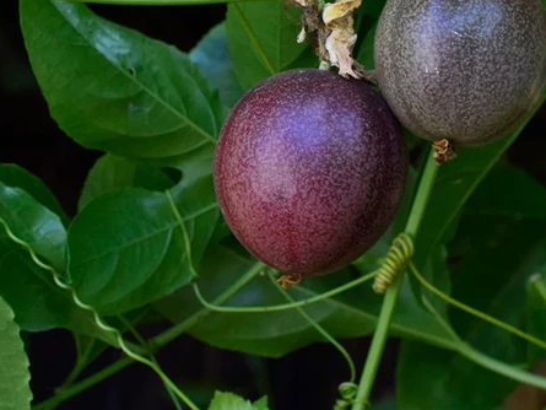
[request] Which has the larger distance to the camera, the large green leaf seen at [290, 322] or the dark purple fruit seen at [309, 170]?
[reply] large green leaf
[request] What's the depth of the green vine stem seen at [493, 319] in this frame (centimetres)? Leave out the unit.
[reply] 38.5
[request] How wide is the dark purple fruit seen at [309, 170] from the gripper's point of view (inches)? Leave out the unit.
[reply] 1.8
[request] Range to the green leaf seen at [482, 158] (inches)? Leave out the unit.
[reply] 15.3
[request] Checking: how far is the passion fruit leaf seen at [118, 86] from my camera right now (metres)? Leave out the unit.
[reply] 0.384
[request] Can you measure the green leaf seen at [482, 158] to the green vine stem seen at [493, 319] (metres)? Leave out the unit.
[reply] 0.044
